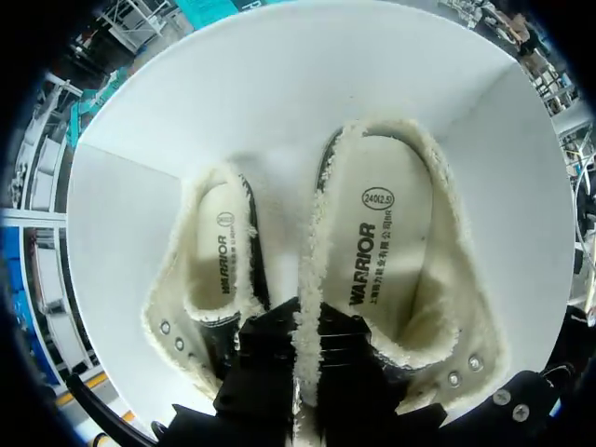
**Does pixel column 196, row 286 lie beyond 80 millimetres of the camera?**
Yep

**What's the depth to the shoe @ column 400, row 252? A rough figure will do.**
124 millimetres

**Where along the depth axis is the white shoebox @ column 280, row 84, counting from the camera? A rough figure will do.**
87 millimetres

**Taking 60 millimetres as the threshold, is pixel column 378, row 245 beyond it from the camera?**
Yep

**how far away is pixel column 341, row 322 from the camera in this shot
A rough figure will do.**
86 millimetres

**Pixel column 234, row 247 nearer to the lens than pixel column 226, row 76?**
Nope

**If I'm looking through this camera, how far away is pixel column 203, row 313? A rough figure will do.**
101 millimetres

